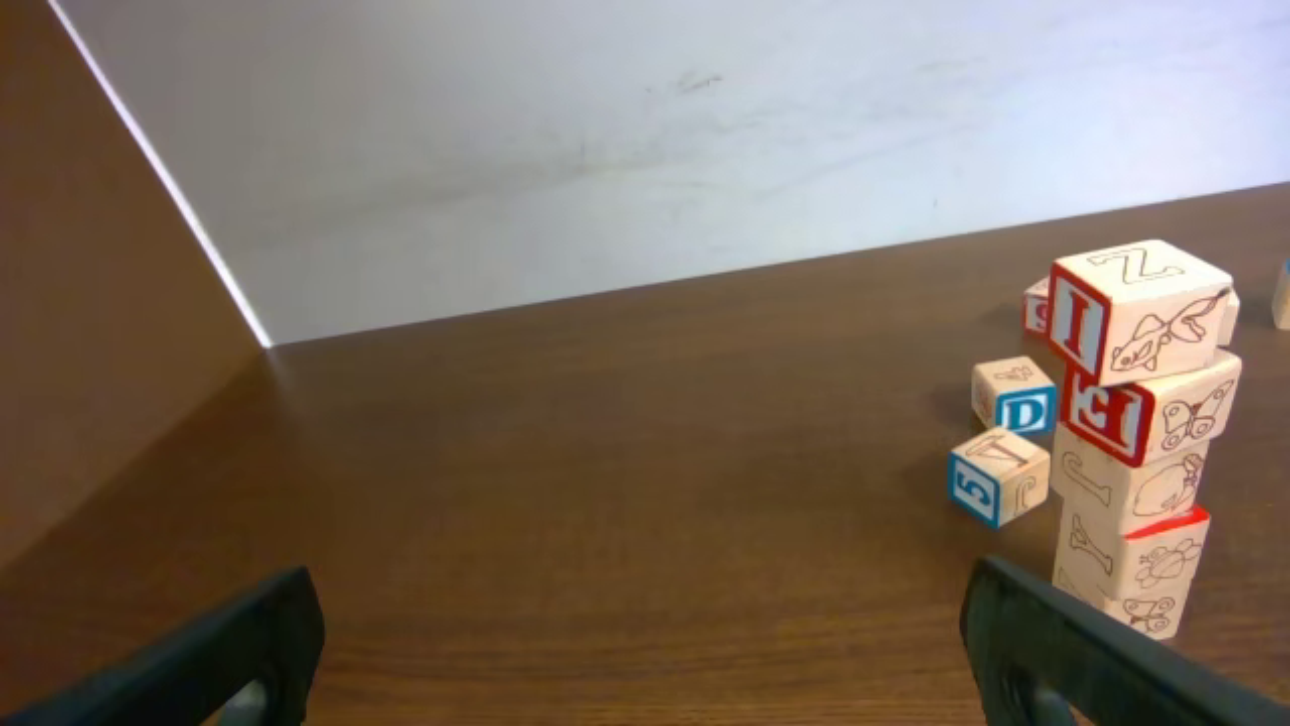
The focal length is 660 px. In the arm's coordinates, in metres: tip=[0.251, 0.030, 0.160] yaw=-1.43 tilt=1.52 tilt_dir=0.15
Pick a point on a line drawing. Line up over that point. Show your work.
Line drawing: at (1157, 333)
Spot straight below the gripper: below the picture
Error right in the picture ≈ 0.135 m
Error up in the picture ≈ 0.090 m
Picture right, in the arm's axes = (cos(yaw), sin(yaw)) = (cos(-1.43), sin(-1.43)) = (0.140, -0.990)
Picture up, in the arm's axes = (-sin(yaw), cos(yaw)) = (0.990, 0.140)
Move = error right * picture right + error up * picture up = 0.135 * (0.140, -0.990) + 0.090 * (0.990, 0.140) = (0.108, -0.121) m
Goal = tip + move = (0.251, 0.030) + (0.108, -0.121) = (0.359, -0.091) m
Distance to move = sqrt(0.108^2 + (-0.121)^2) = 0.162 m
Lined up to begin with (within 0.02 m)? 0.162 >= 0.02, so no
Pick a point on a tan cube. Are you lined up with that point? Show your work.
Tan cube: at (1135, 497)
Spot straight below the gripper: below the picture
Error right in the picture ≈ 0.137 m
Error up in the picture ≈ 0.090 m
Picture right, in the arm's axes = (cos(yaw), sin(yaw)) = (cos(-1.43), sin(-1.43)) = (0.140, -0.990)
Picture up, in the arm's axes = (-sin(yaw), cos(yaw)) = (0.990, 0.140)
Move = error right * picture right + error up * picture up = 0.137 * (0.140, -0.990) + 0.090 * (0.990, 0.140) = (0.108, -0.123) m
Goal = tip + move = (0.251, 0.030) + (0.108, -0.123) = (0.359, -0.093) m
Distance to move = sqrt(0.108^2 + (-0.123)^2) = 0.164 m
Lined up (within 0.02 m)? 0.164 >= 0.02, so no
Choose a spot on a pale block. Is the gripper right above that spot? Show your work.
Pale block: at (1139, 293)
Spot straight below the gripper: below the picture
Error right in the picture ≈ 0.131 m
Error up in the picture ≈ 0.093 m
Picture right, in the arm's axes = (cos(yaw), sin(yaw)) = (cos(-1.43), sin(-1.43)) = (0.140, -0.990)
Picture up, in the arm's axes = (-sin(yaw), cos(yaw)) = (0.990, 0.140)
Move = error right * picture right + error up * picture up = 0.131 * (0.140, -0.990) + 0.093 * (0.990, 0.140) = (0.110, -0.117) m
Goal = tip + move = (0.251, 0.030) + (0.110, -0.117) = (0.361, -0.087) m
Distance to move = sqrt(0.110^2 + (-0.117)^2) = 0.161 m
Lined up (within 0.02 m)? 0.161 >= 0.02, so no
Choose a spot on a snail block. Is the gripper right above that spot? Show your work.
Snail block: at (1139, 563)
Spot straight below the gripper: below the picture
Error right in the picture ≈ 0.144 m
Error up in the picture ≈ 0.091 m
Picture right, in the arm's axes = (cos(yaw), sin(yaw)) = (cos(-1.43), sin(-1.43)) = (0.140, -0.990)
Picture up, in the arm's axes = (-sin(yaw), cos(yaw)) = (0.990, 0.140)
Move = error right * picture right + error up * picture up = 0.144 * (0.140, -0.990) + 0.091 * (0.990, 0.140) = (0.110, -0.130) m
Goal = tip + move = (0.251, 0.030) + (0.110, -0.130) = (0.361, -0.100) m
Distance to move = sqrt(0.110^2 + (-0.130)^2) = 0.170 m
Lined up (within 0.02 m)? 0.170 >= 0.02, so no
